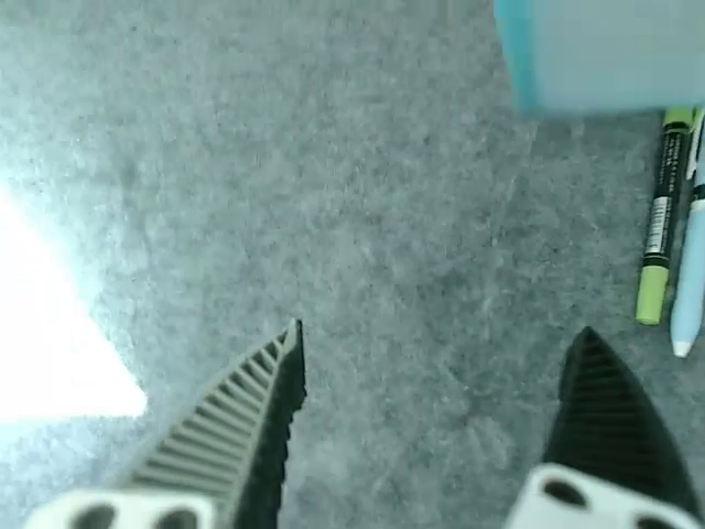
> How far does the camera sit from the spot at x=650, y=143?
roughly 25.1 centimetres
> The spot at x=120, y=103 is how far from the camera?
roughly 29.4 centimetres
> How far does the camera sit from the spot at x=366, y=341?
roughly 23.6 centimetres
